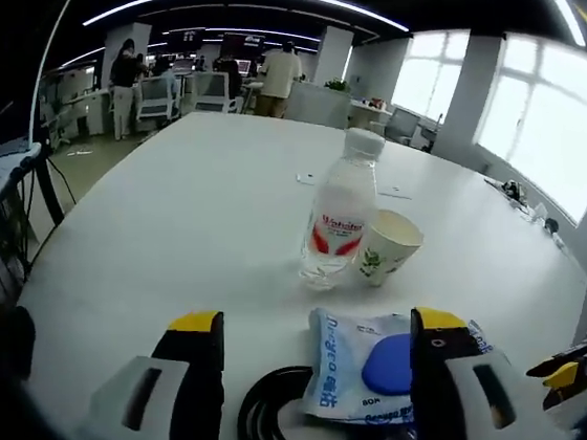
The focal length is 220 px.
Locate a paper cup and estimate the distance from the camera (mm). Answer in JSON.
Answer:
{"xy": [390, 247], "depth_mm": 215}

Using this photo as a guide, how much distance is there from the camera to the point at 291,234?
32.1 cm

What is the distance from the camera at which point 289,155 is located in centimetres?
56.4

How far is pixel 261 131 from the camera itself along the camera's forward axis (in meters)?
0.714

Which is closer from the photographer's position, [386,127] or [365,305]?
[365,305]

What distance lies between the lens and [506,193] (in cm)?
93.7

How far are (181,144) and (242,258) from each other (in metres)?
0.441

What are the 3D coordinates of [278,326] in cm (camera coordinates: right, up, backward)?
(-1.7, -10.6, -20.4)

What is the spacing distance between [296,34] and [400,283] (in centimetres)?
640.9

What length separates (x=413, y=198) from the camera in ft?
1.640

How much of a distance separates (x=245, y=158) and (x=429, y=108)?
3628 mm

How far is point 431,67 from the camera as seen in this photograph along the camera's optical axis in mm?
2544

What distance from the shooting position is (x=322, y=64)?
4.514 m

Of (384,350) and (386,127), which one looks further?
(386,127)

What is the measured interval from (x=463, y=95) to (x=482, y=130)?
1.931 feet

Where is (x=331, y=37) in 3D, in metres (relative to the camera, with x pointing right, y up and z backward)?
(0.810, 4.580, -4.080)

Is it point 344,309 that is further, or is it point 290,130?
point 290,130

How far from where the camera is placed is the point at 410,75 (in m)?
3.131
